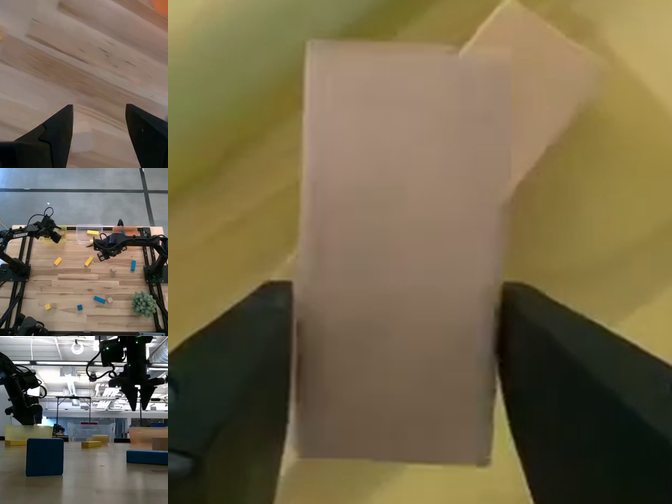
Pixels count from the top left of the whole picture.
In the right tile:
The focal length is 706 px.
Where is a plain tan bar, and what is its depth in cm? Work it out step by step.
Location: (390, 277)
Endpoints: (388, 459), (411, 46)
Size in pixels = √((411 - 388)² + (459 - 46)²) = 414 px
Physical size ≈ 6.0 cm
Depth = focal length × physical size / size in pixels = 706 × 6.0 / 414 = 10.2 cm
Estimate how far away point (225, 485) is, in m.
0.07
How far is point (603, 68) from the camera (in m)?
0.17
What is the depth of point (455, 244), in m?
0.10
